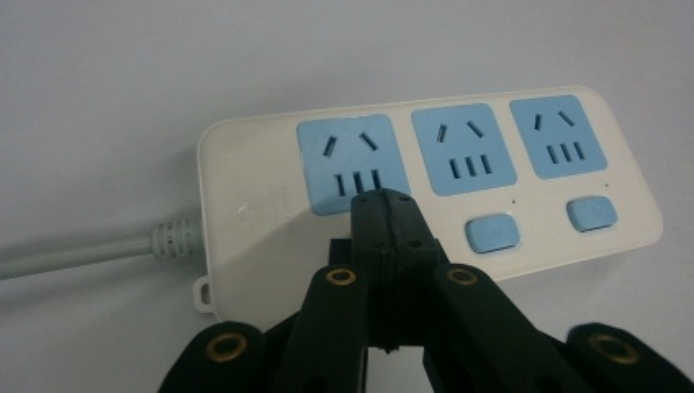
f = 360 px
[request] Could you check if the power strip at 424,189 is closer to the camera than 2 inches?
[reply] No
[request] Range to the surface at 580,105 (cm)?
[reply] The camera is 14.7 centimeters from the surface at 580,105.
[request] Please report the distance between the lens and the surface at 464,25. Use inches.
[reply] 7.6 inches or so.
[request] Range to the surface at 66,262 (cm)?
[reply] Approximately 10.9 centimeters.
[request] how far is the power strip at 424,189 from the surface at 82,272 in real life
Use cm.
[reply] Estimated: 12.6 centimeters.
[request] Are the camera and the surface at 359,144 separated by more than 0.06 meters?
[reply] Yes
